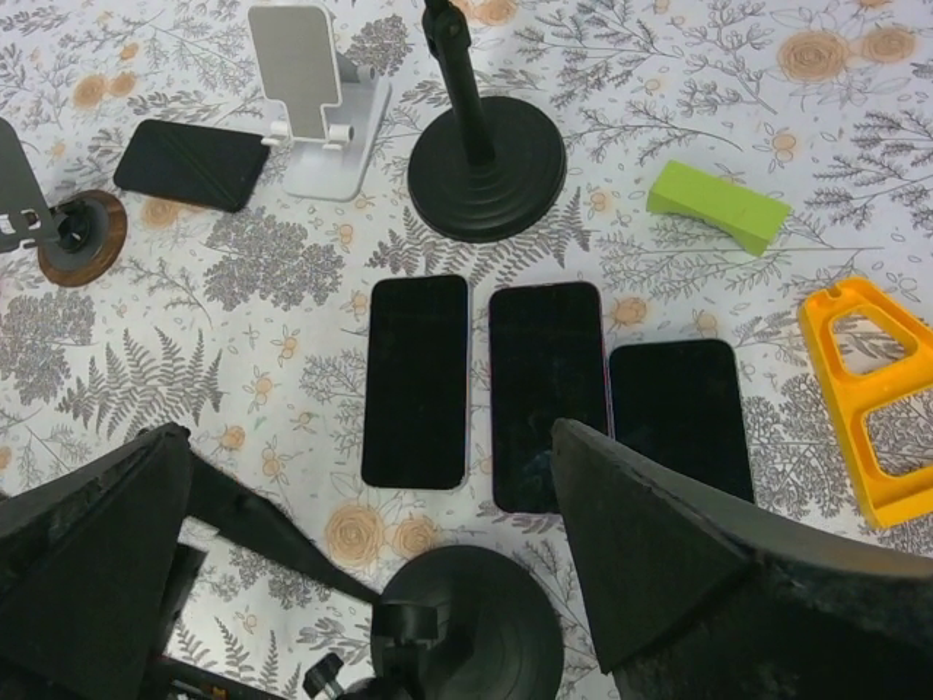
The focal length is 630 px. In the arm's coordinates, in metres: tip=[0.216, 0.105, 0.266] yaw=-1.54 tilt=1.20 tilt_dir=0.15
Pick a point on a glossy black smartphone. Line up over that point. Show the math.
Glossy black smartphone: pixel (420, 305)
Going straight down, the gripper lands at: (507, 507)
Offset right in the image ≈ -0.050 m
Offset up in the image ≈ 0.138 m
Image right, in the arm's axes = (cos(yaw), sin(yaw)) = (cos(-1.54), sin(-1.54)) = (0.031, -1.000)
Image up, in the arm's axes = (-sin(yaw), cos(yaw)) = (1.000, 0.031)
Move = offset right × image right + offset up × image up = -0.050 × (0.031, -1.000) + 0.138 × (1.000, 0.031) = (0.136, 0.054) m
Goal = tip + move = (0.216, 0.105) + (0.136, 0.054) = (0.352, 0.159) m
Length of the move = √(0.136² + 0.054²) = 0.146 m
Lined up to begin with (within 0.02 m)? 0.146 ≥ 0.02, so no
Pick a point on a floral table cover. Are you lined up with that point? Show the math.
Floral table cover: pixel (815, 98)
Going straight down, the gripper lands at: (507, 507)
Offset right in the image ≈ 0.213 m
Offset up in the image ≈ 0.250 m
Image right, in the arm's axes = (cos(yaw), sin(yaw)) = (cos(-1.54), sin(-1.54)) = (0.031, -1.000)
Image up, in the arm's axes = (-sin(yaw), cos(yaw)) = (1.000, 0.031)
Move = offset right × image right + offset up × image up = 0.213 × (0.031, -1.000) + 0.250 × (1.000, 0.031) = (0.257, -0.205) m
Goal = tip + move = (0.216, 0.105) + (0.257, -0.205) = (0.473, -0.100) m
Length of the move = √(0.257² + (-0.205)²) = 0.329 m
Lined up (within 0.02 m)? 0.329 ≥ 0.02, so no
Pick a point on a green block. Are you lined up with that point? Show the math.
Green block: pixel (691, 193)
Going straight down, the gripper lands at: (507, 507)
Offset right in the image ≈ 0.127 m
Offset up in the image ≈ 0.183 m
Image right, in the arm's axes = (cos(yaw), sin(yaw)) = (cos(-1.54), sin(-1.54)) = (0.031, -1.000)
Image up, in the arm's axes = (-sin(yaw), cos(yaw)) = (1.000, 0.031)
Move = offset right × image right + offset up × image up = 0.127 × (0.031, -1.000) + 0.183 × (1.000, 0.031) = (0.187, -0.121) m
Goal = tip + move = (0.216, 0.105) + (0.187, -0.121) = (0.403, -0.016) m
Length of the move = √(0.187² + (-0.121)²) = 0.223 m
Lined up (within 0.02 m)? 0.223 ≥ 0.02, so no
